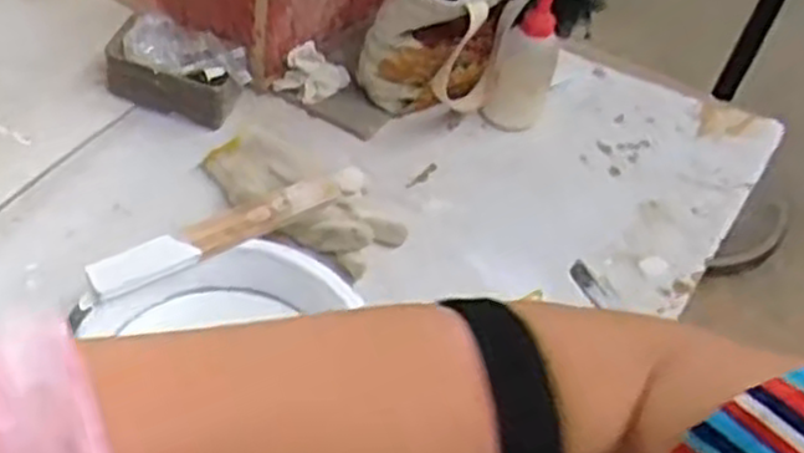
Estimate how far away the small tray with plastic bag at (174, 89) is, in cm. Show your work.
Edge pixels: (106, 44), (225, 119)
Actual size ≈ 13.6 cm
Apparent size = √((225 - 106)² + (119 - 44)²) = 141 px
Focal length ≈ 920 px
Depth = focal length × actual size / apparent size = 920 × 13.6 / 141 = 88.7 cm
